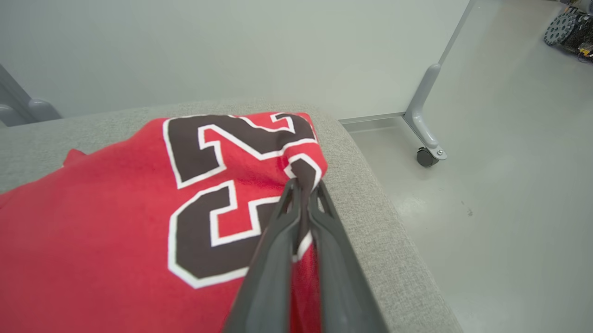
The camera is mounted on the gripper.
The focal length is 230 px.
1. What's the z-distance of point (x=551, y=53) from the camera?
~1371 millimetres.
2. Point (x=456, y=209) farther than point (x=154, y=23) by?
~186 millimetres.
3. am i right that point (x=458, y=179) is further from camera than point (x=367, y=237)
Yes.
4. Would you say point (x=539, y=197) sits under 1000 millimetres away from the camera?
Yes.
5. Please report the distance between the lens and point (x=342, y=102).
~677 millimetres.
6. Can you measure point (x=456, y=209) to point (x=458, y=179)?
~115 millimetres.
